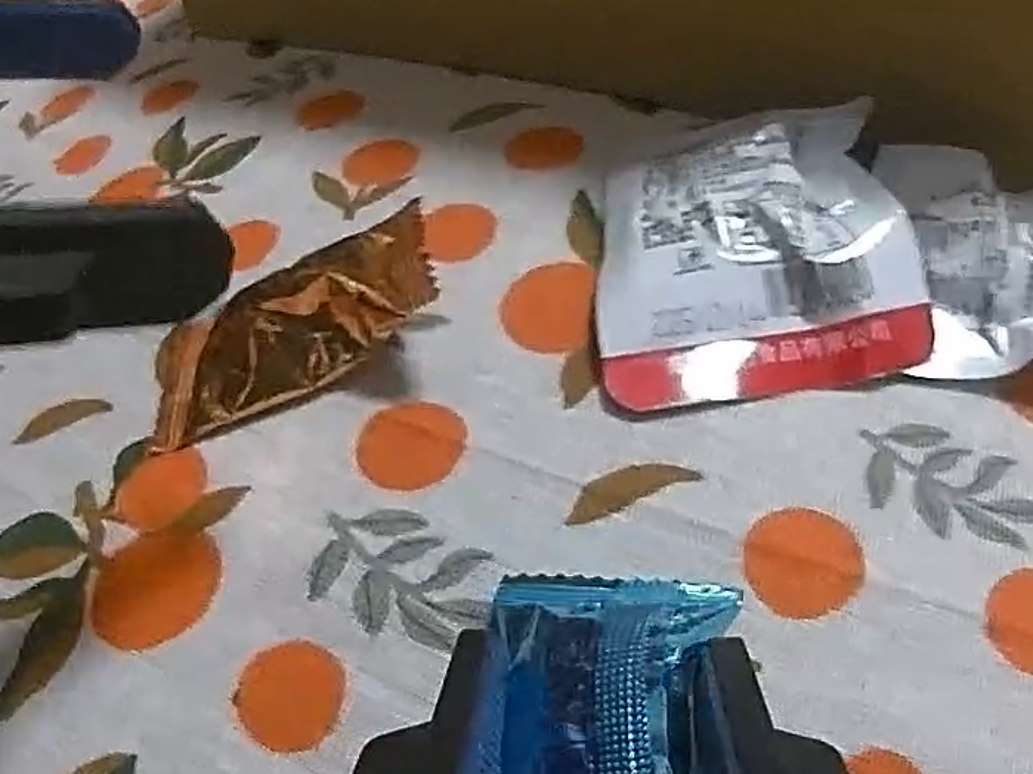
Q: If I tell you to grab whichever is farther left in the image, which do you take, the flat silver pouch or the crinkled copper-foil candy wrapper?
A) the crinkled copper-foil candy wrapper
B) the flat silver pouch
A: A
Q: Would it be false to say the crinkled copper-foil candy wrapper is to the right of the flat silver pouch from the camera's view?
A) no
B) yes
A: B
